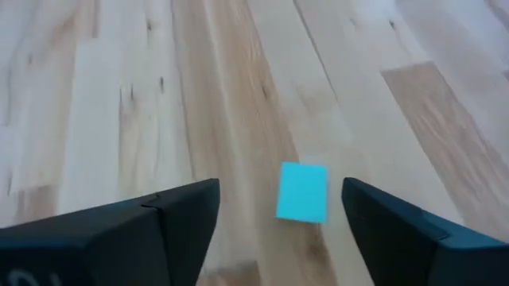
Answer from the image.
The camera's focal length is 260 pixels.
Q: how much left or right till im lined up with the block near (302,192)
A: right: 0.018 m
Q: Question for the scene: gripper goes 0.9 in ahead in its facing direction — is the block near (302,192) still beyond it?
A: yes
